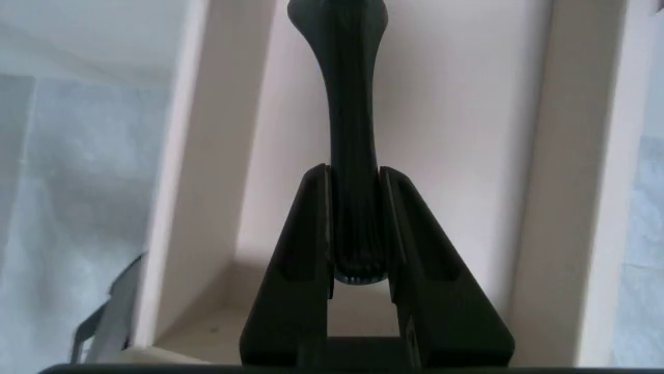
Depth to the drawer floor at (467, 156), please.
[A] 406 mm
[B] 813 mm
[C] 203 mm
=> A
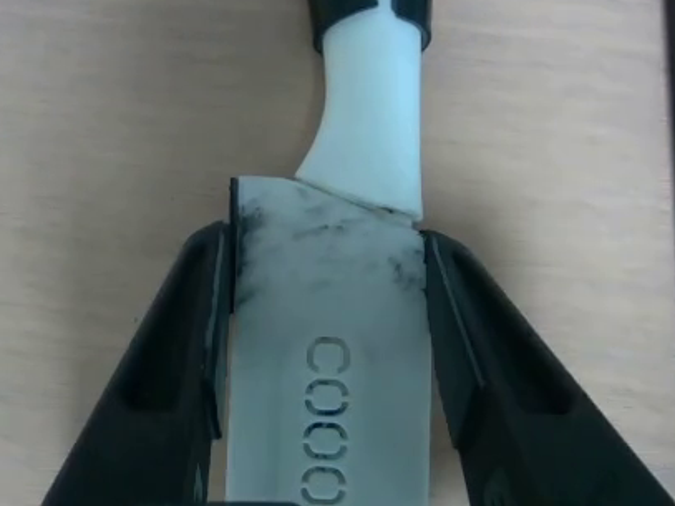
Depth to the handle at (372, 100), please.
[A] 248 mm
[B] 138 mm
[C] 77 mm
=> B
